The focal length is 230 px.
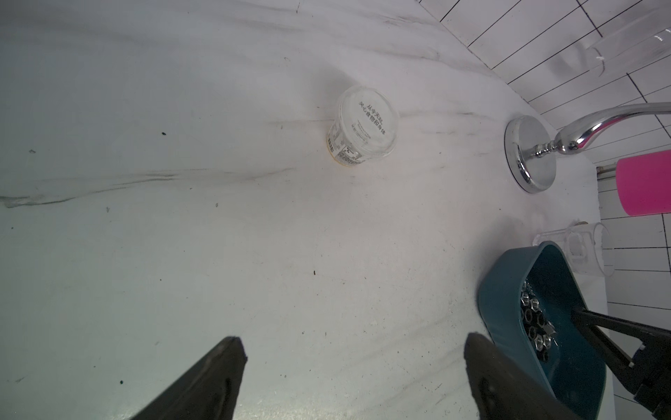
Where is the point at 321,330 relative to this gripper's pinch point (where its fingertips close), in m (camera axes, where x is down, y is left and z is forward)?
(0.063, 0.026, 0.144)

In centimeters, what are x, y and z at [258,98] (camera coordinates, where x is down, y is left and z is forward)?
(-10.9, 9.2, 24.3)

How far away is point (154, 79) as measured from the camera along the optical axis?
0.666 feet

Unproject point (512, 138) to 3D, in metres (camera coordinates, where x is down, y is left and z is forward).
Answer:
(-0.130, -0.315, 0.449)

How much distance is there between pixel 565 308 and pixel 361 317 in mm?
347

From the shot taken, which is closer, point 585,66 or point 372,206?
point 372,206

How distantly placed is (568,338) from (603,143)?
50.5 centimetres

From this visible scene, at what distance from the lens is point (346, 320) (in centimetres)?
25.3

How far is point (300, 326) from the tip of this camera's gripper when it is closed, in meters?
0.153

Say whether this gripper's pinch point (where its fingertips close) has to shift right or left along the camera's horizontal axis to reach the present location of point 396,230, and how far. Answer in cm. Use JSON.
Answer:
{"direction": "right", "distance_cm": 6.3}

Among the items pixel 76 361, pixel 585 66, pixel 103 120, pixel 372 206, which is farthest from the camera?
pixel 585 66

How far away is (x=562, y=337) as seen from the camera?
0.382 metres

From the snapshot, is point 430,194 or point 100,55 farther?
point 430,194

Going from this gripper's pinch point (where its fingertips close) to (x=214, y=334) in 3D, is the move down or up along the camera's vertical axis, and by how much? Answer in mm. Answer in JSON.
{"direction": "down", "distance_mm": 46}

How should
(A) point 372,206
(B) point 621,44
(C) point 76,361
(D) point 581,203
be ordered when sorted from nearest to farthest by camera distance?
(C) point 76,361 → (A) point 372,206 → (B) point 621,44 → (D) point 581,203

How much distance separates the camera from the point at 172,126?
0.204 m

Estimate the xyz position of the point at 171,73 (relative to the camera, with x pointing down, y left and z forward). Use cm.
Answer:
(-11.5, 15.7, 21.0)

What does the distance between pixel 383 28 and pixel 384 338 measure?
39.6 cm

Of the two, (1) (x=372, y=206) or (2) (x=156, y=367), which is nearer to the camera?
(2) (x=156, y=367)

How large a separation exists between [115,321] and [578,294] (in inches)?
21.66

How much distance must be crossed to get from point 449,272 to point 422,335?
0.299 ft

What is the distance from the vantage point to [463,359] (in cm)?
32.4

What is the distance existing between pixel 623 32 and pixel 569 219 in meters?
0.339

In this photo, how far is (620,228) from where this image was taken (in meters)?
0.626

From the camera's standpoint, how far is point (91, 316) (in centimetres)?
16.5

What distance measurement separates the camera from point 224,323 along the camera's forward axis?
0.661 ft

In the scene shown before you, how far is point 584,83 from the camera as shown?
1.531 ft
